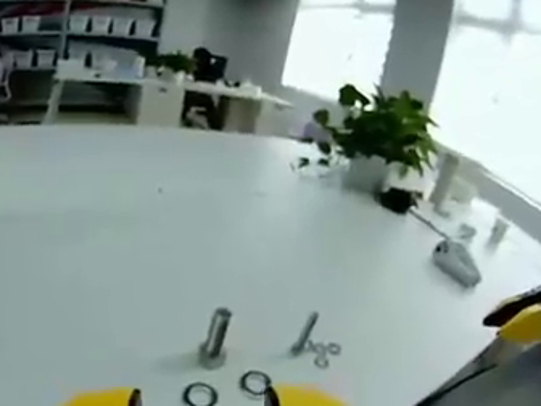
Judging by eye, the potted plant located at (x=380, y=136) is 1008 mm from the camera.
The camera depth at point (x=23, y=227) is 443 mm.
The Euclidean distance from the potted plant located at (x=380, y=136) to the thick threaded stud located at (x=216, y=332) measures 860 mm.
